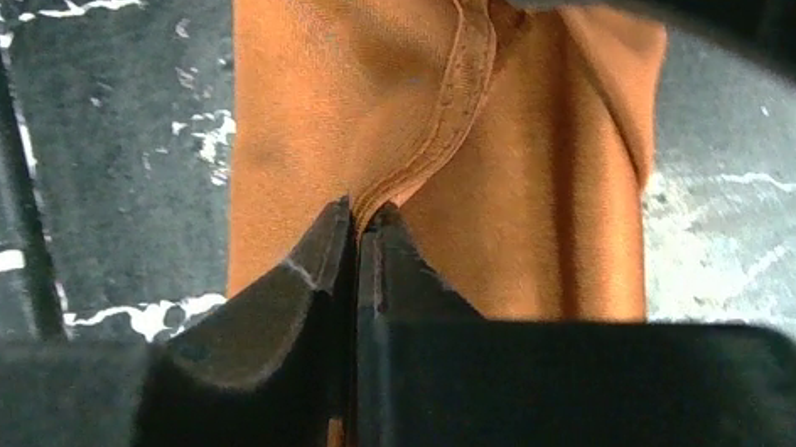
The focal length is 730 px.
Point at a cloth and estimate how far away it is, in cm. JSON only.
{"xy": [439, 102], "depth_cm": 14.7}
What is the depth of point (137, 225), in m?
0.18
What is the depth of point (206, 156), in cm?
18.0
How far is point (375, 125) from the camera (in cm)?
15.2
